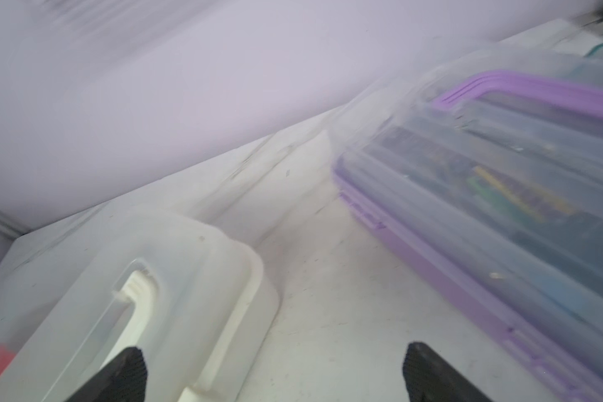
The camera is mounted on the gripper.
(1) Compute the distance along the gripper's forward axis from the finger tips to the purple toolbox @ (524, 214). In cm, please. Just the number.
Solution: 7.1
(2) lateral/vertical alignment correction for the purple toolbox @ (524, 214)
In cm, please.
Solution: right 13.5; up 1.5
